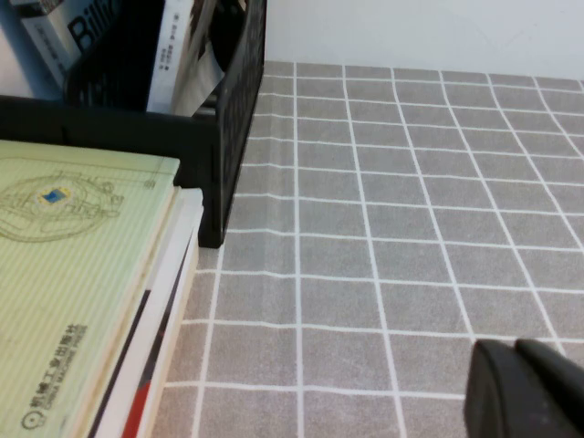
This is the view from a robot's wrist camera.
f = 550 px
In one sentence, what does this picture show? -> The picture shows books stacked and held in a black holder on the left side of a mostly empty grey tiled surface.
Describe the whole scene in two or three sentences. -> A grey tiled surface with pale grout lines fills most of the view. On the left, a stack of books with a pale yellow-green cover on top lies in front of a black holder with more books in it. Dark, blurry shapes, probably the gripper's fingers, show at the bottom right corner.
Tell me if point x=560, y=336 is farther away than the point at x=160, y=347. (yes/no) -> Yes.
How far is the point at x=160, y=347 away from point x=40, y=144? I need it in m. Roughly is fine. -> 0.14 m.
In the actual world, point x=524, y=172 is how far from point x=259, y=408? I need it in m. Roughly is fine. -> 0.30 m.
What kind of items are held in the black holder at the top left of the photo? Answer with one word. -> Books
